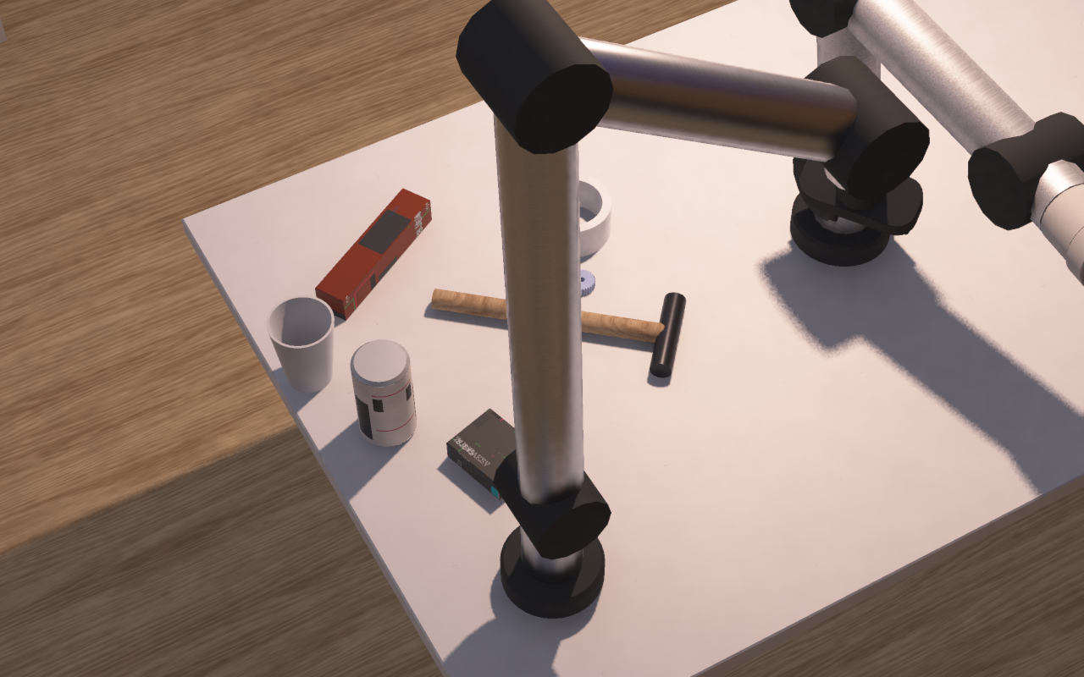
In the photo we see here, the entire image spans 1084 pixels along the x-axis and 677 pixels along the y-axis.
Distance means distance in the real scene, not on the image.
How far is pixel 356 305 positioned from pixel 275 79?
131.8 centimetres

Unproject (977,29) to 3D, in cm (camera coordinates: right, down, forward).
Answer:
(59.7, -42.4, 252.0)

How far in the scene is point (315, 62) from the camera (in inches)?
136.14

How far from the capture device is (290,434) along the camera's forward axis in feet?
9.60

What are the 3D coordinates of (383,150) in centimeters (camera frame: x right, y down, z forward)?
(-20.6, -24.5, 238.8)

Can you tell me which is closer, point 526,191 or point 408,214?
point 526,191

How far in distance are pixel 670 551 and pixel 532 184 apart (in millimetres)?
674

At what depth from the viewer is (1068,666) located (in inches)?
104.63

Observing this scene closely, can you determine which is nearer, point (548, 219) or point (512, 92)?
point (512, 92)

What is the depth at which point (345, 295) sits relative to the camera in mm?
2187

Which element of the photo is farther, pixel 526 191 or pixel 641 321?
pixel 641 321

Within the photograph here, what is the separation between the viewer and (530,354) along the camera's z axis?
5.350ft

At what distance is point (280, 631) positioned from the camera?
8.875ft

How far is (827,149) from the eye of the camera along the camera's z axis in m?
1.54

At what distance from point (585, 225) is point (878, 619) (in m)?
0.85

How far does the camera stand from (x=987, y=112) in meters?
1.94

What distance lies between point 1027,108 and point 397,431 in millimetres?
967

